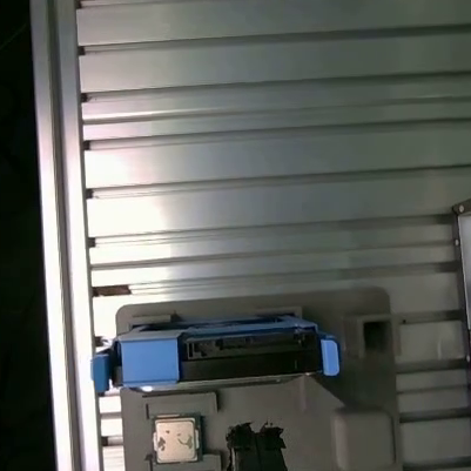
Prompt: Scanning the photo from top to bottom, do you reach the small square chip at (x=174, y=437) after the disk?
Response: Yes.

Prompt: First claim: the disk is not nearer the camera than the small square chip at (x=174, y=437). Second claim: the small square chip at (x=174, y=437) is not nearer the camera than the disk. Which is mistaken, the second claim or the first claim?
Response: The first claim.

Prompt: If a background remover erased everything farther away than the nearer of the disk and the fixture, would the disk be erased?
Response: No.

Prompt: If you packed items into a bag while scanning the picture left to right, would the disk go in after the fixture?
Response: No.

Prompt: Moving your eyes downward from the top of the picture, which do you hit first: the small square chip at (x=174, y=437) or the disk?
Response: The disk.

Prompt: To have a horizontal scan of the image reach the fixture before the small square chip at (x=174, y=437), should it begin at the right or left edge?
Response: Right.

